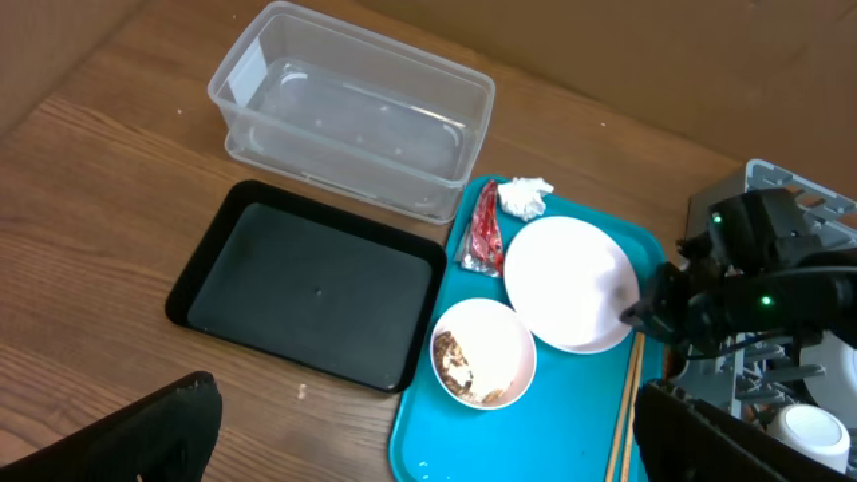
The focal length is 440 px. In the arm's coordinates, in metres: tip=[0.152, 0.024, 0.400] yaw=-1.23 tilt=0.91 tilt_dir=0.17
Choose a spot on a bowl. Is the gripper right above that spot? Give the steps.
Bowl: at (480, 322)
Spot straight below the gripper: (345, 431)
Offset right in the image ≈ 0.144 m
Offset up in the image ≈ 0.121 m
Image right, in the arm's axes = (cos(yaw), sin(yaw)) = (cos(-1.23), sin(-1.23)) = (0.334, -0.942)
Image up, in the arm's axes = (-sin(yaw), cos(yaw)) = (0.942, 0.334)
Move = offset right × image right + offset up × image up = 0.144 × (0.334, -0.942) + 0.121 × (0.942, 0.334) = (0.162, -0.095) m
Target = tip + move = (0.152, 0.024) + (0.162, -0.095) = (0.314, -0.071) m
Distance to move = √(0.162² + (-0.095)²) = 0.188 m
Lined up (within 0.02 m)? 0.188 ≥ 0.02, so no
